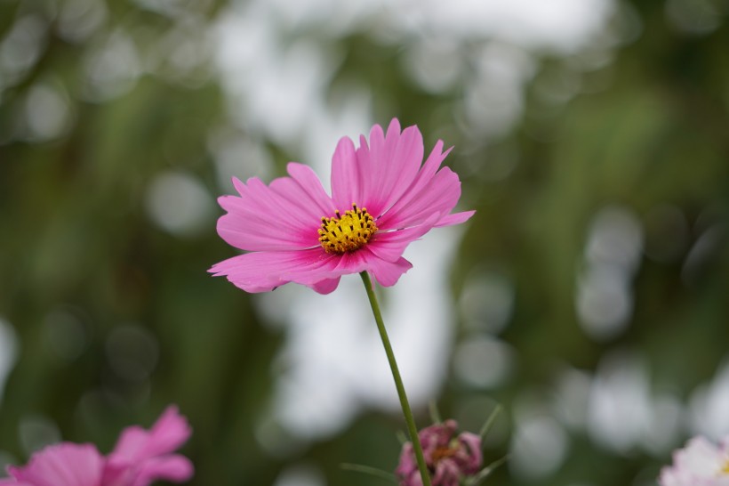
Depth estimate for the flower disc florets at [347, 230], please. I'd estimate 14.8 in.
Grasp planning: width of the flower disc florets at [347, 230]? It's about 0.6 in across.
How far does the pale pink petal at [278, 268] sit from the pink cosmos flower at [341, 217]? I get 1.6 in.
